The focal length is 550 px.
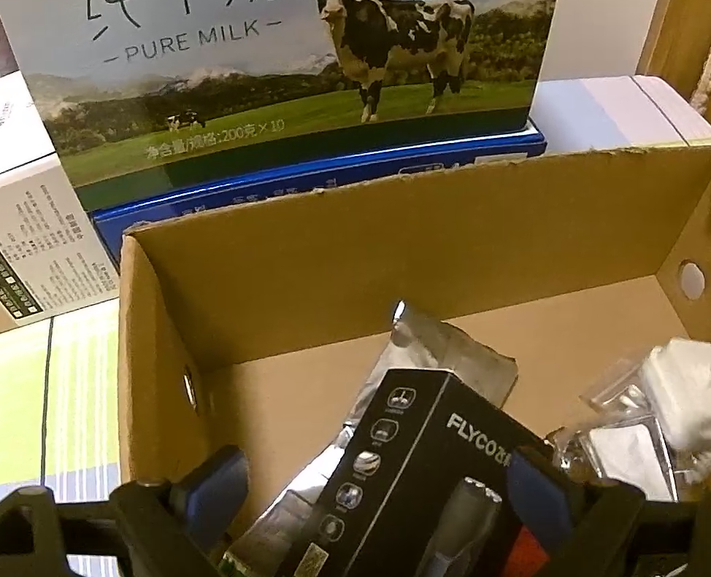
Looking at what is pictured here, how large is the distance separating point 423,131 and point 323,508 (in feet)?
0.665

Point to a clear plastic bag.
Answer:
(615, 446)

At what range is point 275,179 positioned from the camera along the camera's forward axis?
288 mm

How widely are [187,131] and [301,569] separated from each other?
20.7 cm

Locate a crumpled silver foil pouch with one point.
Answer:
(455,358)

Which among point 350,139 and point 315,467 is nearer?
point 315,467

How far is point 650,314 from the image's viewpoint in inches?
13.12

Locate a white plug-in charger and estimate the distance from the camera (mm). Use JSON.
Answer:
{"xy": [688, 395], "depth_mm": 248}

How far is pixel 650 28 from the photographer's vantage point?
488 mm

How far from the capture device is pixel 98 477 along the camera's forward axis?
0.910 feet

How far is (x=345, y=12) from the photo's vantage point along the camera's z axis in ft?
0.740

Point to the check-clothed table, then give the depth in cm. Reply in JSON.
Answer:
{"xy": [2, 387], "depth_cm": 31.0}

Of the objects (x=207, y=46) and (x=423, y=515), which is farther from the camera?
(x=207, y=46)

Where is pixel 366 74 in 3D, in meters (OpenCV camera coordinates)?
(0.005, -0.106, 0.256)

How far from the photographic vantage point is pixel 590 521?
79 mm

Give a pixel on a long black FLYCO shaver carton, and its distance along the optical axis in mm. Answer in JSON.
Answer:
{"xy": [433, 467], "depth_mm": 192}

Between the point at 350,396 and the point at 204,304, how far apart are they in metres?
0.098

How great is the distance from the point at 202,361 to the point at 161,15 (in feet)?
0.611

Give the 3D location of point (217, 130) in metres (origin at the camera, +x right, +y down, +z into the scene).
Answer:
(-0.070, -0.079, 0.261)

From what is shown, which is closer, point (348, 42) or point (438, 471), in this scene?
point (438, 471)

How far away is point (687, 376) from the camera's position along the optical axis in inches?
10.02

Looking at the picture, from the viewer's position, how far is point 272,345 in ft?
1.014
